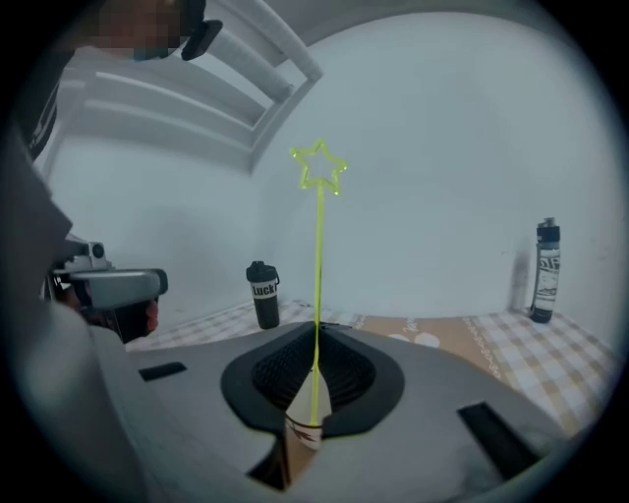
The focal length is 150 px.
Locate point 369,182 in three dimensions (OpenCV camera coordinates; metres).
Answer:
(0.178, -0.223, 0.451)

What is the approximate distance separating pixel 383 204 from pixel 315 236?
10.47 inches

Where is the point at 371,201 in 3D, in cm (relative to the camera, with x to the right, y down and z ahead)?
(18.1, -15.5, 45.3)

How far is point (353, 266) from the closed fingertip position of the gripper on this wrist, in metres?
0.412

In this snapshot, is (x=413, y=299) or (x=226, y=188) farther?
(x=226, y=188)

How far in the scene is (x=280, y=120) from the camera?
0.641 meters

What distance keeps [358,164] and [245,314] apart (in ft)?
2.329

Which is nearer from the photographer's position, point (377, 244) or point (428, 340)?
point (428, 340)

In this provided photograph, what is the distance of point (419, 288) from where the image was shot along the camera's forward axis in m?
0.388

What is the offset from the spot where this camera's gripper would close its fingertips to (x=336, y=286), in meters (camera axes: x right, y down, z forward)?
(0.085, 0.082, 0.424)

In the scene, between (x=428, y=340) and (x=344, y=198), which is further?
(x=344, y=198)

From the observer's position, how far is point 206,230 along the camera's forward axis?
1.910 ft

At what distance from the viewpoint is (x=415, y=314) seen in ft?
1.280

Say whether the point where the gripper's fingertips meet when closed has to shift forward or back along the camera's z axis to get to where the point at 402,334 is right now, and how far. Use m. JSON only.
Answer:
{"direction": "forward", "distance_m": 0.217}

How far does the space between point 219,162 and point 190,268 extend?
0.544 metres

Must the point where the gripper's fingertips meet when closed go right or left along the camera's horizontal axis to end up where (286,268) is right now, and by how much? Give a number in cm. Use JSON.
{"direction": "left", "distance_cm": 12.2}

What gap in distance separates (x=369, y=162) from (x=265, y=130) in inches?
26.34

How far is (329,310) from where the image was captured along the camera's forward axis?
0.525 m

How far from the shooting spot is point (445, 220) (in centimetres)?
34.2

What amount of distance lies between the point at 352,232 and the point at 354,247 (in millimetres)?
50

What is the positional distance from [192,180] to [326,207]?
620mm

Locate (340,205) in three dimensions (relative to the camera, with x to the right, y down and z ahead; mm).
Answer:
(89, -155, 508)

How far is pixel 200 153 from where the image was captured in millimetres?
541

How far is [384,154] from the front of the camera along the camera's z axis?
0.416 m

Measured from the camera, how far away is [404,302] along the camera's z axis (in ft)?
1.345

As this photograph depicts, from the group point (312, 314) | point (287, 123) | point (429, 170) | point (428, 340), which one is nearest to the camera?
point (428, 340)

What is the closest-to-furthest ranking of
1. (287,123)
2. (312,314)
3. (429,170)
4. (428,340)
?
(428,340)
(429,170)
(312,314)
(287,123)
